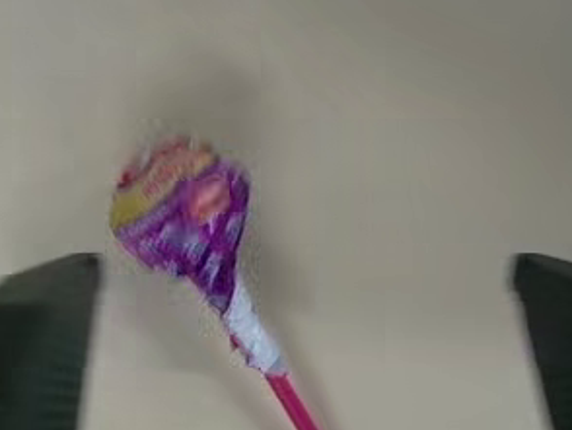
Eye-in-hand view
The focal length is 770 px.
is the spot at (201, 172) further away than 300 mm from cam No.
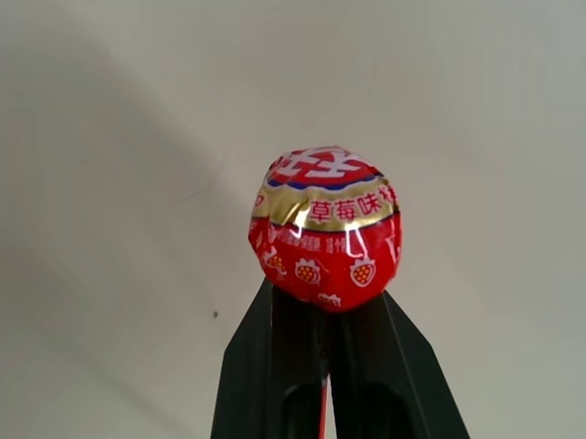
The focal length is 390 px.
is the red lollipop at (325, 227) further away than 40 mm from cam Yes.
